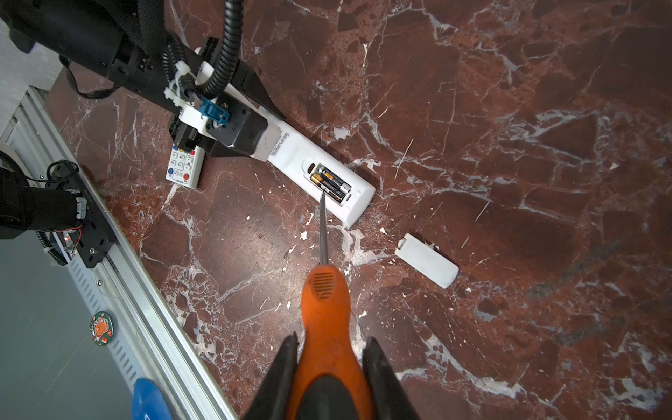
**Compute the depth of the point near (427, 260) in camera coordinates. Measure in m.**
0.241

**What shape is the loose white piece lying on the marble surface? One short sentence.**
It's a flat rectangle with rounded corners.

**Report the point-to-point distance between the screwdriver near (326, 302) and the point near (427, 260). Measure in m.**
0.176

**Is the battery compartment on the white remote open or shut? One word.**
Open

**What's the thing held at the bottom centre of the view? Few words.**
an orange-handled screwdriver

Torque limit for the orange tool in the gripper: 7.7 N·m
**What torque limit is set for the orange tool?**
7.7 N·m

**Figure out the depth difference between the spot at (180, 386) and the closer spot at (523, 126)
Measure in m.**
0.101

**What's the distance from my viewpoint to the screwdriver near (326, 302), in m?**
0.099

